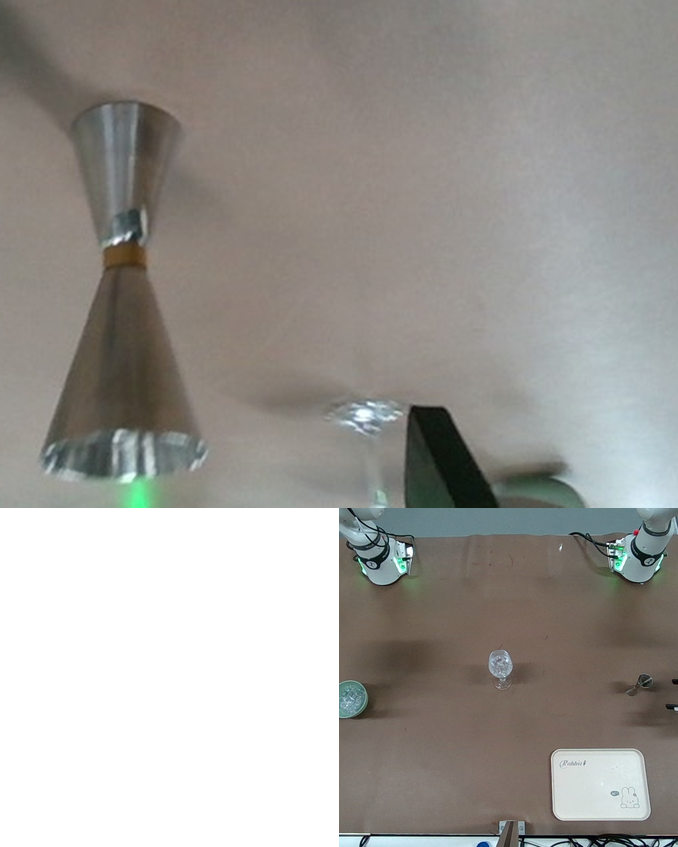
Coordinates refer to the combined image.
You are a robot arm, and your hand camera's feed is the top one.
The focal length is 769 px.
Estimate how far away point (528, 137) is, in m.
0.300
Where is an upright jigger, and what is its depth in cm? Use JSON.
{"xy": [121, 295], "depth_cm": 23.8}
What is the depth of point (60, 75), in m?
0.251
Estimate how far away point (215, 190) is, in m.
0.320
